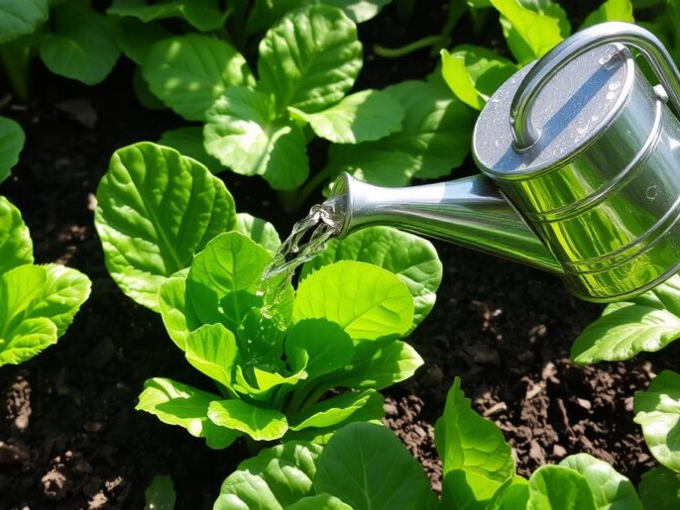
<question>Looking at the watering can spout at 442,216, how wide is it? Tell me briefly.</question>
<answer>The span of the watering can spout at 442,216 from edge to edge is 44mm.</answer>
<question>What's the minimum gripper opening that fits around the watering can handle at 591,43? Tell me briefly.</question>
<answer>The watering can handle at 591,43 is approximately 110mm in width.</answer>
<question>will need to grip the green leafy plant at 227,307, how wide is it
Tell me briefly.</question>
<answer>The green leafy plant at 227,307 is roughly 298mm across.</answer>
